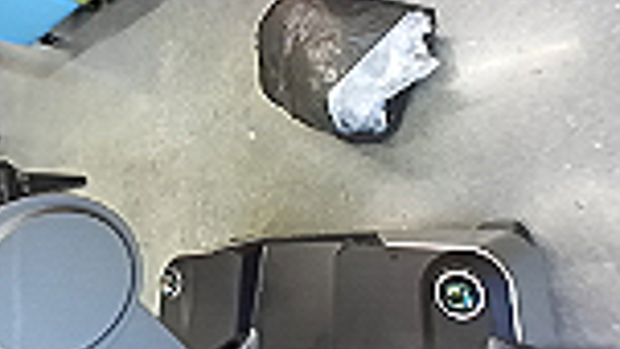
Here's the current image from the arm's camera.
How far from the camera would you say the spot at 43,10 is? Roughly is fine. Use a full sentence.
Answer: The range from the camera to the spot at 43,10 is 1.59m.
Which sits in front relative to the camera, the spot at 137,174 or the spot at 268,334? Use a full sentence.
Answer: Looking at the spot at 137,174 and the spot at 268,334, the camera sits closer to the spot at 268,334.
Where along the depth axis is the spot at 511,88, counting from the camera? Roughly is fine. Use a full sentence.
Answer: The estimated depth of the spot at 511,88 from the camera is 0.66m.
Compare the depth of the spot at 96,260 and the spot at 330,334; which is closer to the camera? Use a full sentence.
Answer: Comparing the spot at 96,260 and the spot at 330,334, the smaller distance from the camera belongs to the spot at 96,260.
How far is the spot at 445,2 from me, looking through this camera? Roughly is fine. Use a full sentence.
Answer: The distance from the camera to the spot at 445,2 is 0.74m.
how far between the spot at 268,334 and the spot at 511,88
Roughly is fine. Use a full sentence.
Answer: The 3D distance between the spot at 268,334 and the spot at 511,88 comes to 0.60m.
